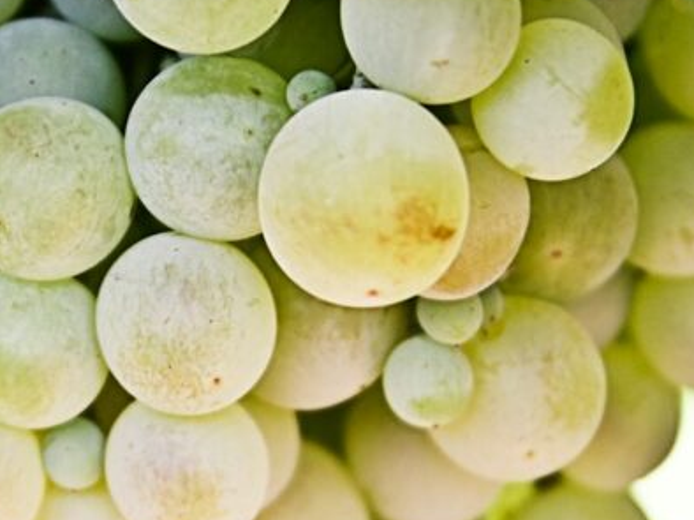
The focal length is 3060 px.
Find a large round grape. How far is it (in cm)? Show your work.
Position in the image: (363, 200)
Endpoints: (358, 90), (369, 305)
Span in the image = √((369 - 358)² + (305 - 90)²) = 215 px
Actual span ≈ 1.6 cm
Distance from the camera = focal length × actual span / span in the image = 3060 × 1.6 / 215 = 22.8 cm
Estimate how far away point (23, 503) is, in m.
0.252
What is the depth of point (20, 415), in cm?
24.8
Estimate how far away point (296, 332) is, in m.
0.247
